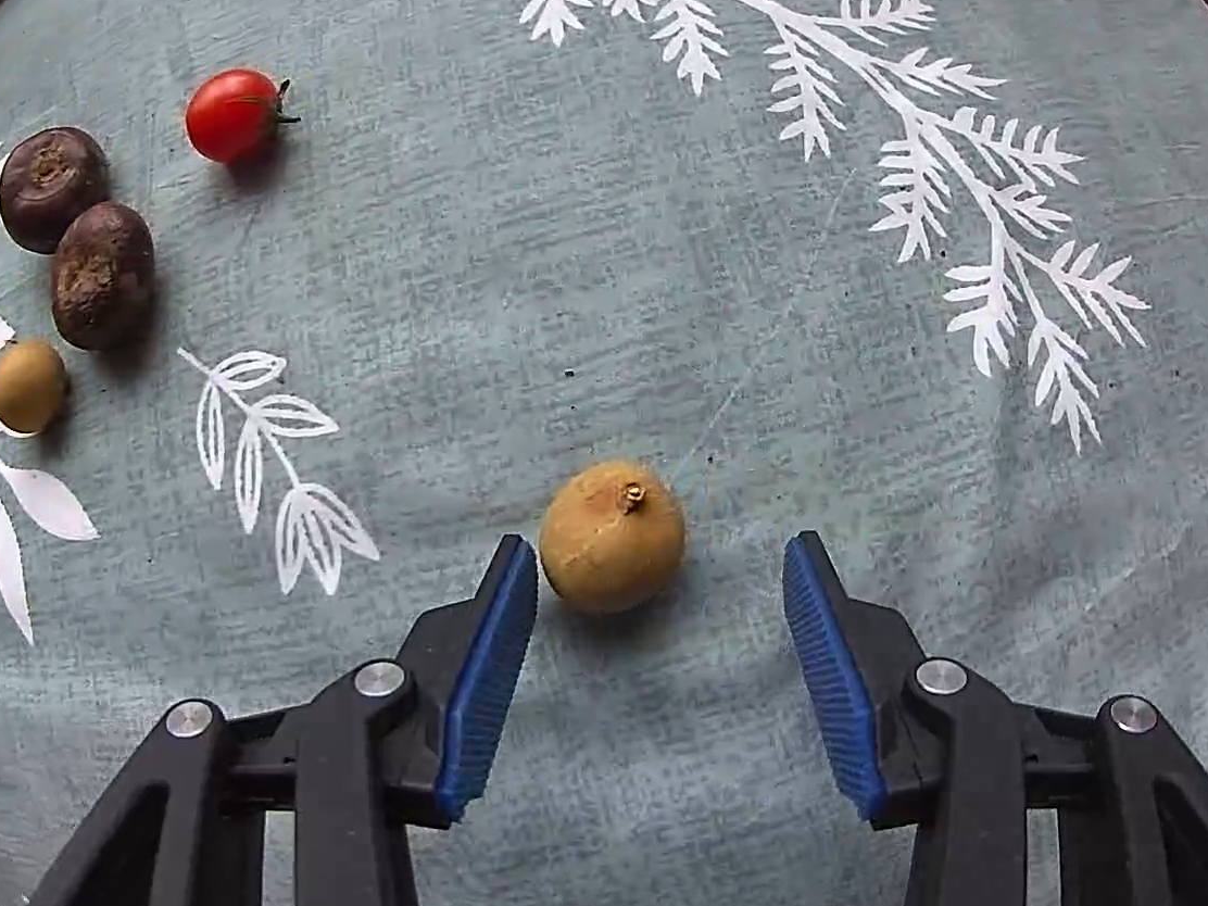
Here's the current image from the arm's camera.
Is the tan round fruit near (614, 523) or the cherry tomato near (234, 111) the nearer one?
tan round fruit
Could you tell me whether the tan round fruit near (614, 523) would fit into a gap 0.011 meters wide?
No
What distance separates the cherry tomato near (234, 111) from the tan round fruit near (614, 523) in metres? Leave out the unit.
0.142
